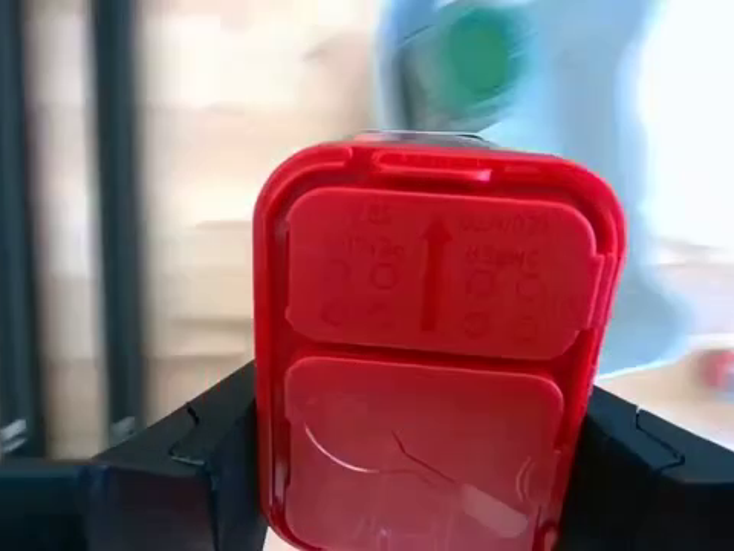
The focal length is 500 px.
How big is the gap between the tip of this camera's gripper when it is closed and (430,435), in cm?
3.7

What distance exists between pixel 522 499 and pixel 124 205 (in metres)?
0.247

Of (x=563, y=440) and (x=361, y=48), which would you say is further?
(x=361, y=48)

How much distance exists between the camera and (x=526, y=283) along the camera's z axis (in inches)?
2.62

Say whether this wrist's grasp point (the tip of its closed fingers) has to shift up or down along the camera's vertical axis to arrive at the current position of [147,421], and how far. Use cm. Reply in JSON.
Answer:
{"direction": "down", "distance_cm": 6.4}

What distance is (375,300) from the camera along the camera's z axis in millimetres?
68

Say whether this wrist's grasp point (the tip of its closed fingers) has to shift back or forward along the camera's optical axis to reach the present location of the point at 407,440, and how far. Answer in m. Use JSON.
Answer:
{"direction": "back", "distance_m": 0.036}

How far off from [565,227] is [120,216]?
0.813 feet

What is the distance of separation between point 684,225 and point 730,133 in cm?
7.0

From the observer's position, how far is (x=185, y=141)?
0.276 meters

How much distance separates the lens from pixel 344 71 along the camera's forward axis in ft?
0.951

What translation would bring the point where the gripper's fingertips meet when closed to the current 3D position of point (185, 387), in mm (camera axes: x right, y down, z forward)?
(-112, 46, 175)

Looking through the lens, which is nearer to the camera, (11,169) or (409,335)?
(409,335)

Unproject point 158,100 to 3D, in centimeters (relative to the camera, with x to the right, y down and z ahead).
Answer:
(-11.7, -9.8, 27.2)

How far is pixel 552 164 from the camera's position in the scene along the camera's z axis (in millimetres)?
65

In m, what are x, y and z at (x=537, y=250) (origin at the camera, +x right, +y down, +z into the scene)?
(0.022, -0.003, 0.065)

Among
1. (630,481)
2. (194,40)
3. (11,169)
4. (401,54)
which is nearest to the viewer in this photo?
(630,481)

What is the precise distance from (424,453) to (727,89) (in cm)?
38.4

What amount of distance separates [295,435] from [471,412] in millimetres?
26

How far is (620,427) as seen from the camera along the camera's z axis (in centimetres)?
7.0

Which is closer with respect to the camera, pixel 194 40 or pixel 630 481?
pixel 630 481

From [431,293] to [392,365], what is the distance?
0.012 m

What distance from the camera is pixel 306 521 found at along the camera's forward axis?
79 mm

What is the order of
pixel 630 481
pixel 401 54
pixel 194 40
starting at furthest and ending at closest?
pixel 401 54, pixel 194 40, pixel 630 481

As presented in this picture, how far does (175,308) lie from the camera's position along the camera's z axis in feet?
0.921

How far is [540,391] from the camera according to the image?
71mm

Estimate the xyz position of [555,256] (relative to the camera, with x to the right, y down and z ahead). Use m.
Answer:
(0.025, -0.002, 0.066)
